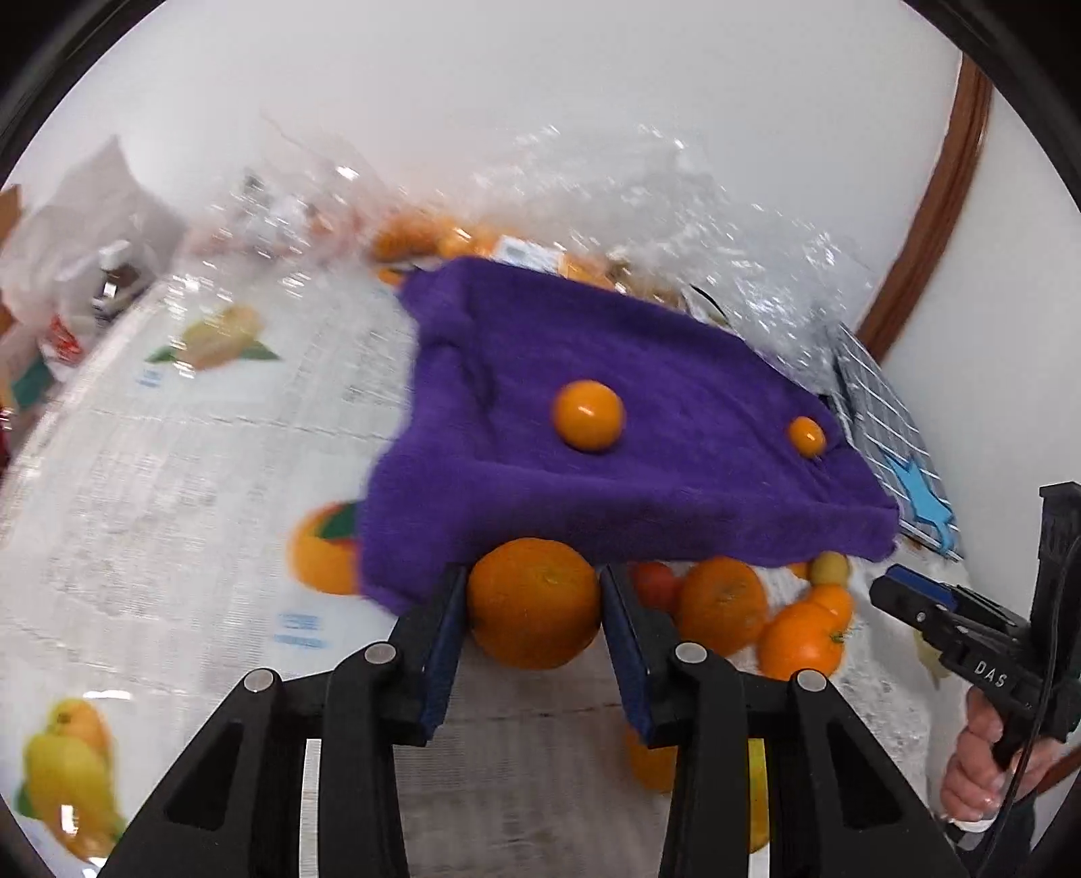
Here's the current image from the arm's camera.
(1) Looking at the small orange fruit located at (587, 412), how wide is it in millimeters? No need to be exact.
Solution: 35
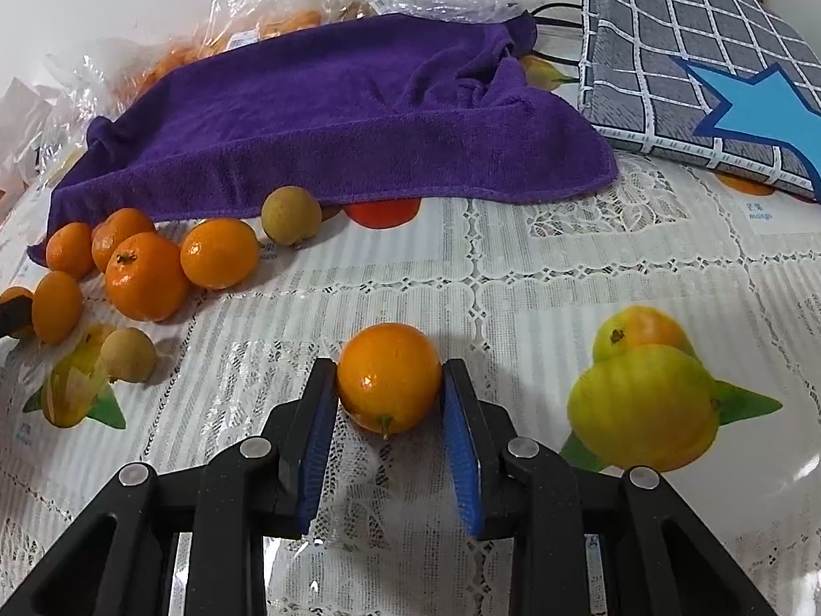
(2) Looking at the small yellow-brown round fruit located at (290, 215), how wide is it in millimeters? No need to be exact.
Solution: 27
